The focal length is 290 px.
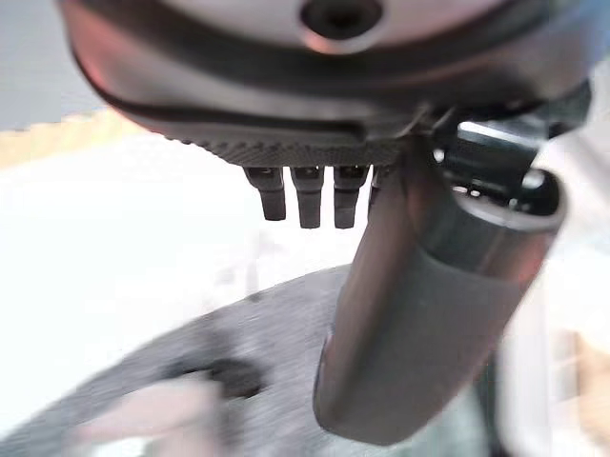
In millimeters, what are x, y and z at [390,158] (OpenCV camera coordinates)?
(19, -22, 77)

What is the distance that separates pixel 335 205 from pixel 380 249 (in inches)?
4.44

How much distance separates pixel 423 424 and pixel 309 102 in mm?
90

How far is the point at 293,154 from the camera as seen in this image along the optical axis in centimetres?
7.6

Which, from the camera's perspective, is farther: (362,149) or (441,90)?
(362,149)

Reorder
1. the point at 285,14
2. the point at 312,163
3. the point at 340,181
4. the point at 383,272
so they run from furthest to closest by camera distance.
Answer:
the point at 340,181
the point at 312,163
the point at 383,272
the point at 285,14

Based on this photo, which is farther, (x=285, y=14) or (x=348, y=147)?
(x=348, y=147)

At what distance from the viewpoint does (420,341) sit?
63 mm

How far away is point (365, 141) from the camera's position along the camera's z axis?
0.064 m

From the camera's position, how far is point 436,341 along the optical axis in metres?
0.062

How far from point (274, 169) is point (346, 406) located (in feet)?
0.306

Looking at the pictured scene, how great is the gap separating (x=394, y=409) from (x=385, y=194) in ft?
0.190

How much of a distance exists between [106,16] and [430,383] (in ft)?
0.305

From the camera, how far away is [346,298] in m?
0.079

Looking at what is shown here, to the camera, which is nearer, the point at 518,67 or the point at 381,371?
the point at 518,67

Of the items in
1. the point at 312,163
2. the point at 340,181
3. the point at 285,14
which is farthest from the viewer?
the point at 340,181

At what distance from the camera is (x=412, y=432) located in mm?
87

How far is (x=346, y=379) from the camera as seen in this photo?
78mm

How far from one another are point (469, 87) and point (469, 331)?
46 millimetres

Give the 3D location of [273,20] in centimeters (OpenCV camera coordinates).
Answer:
(-0.6, -3.1, 4.0)

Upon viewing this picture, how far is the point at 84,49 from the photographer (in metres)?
0.047

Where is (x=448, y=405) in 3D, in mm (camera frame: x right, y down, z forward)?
(35, 44, 78)

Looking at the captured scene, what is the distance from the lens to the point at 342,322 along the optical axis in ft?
0.255
